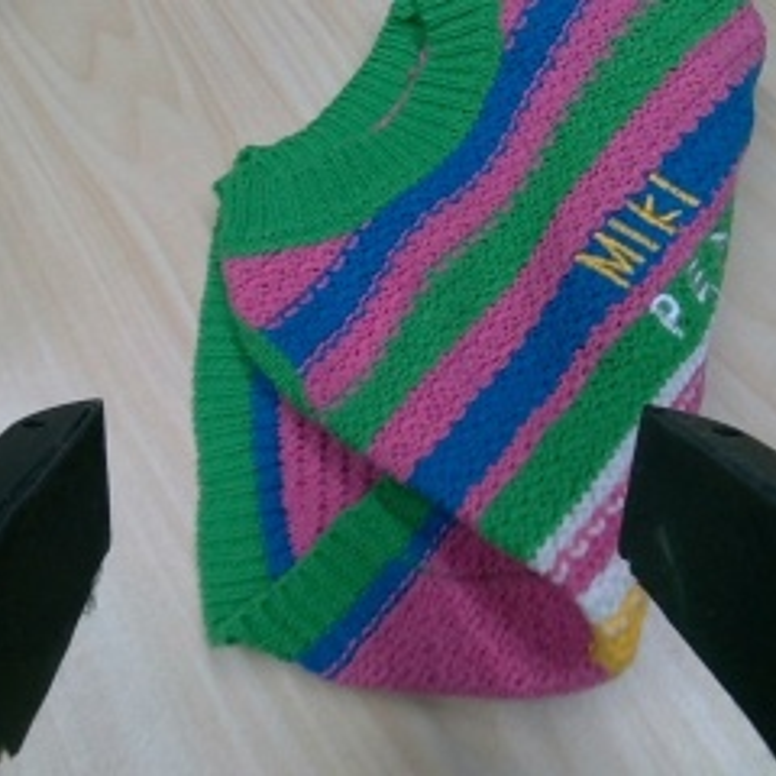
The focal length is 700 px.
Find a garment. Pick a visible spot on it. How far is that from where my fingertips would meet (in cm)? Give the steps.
Where the fingertips would meet: pixel (351, 441), depth ≈ 11.2 cm
Garment: pixel (470, 240), depth ≈ 18.3 cm
Forward = object depth - fingertip depth = 18.3 - 11.2 = 7.1 cm
Right of the fingertips ≈ 3.7 cm
Down from the fingertips ≈ -4.7 cm
Total distance = √(forward² + right² + down²) = √(7.1² + 3.7² + (-4.7)²) = 9.3 cm
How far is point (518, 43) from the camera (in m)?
0.196
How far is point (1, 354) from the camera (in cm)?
21.0
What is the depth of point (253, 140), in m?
0.226
